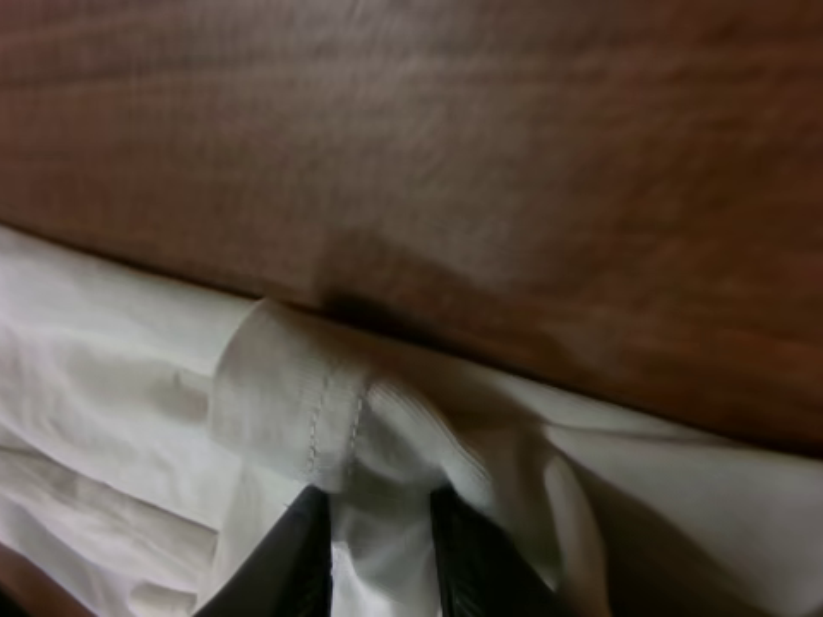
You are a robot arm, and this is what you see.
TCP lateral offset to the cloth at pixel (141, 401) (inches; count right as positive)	-2.5
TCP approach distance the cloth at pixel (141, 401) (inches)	1.6
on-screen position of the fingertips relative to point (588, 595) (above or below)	above
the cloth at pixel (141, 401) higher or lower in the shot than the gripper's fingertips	higher
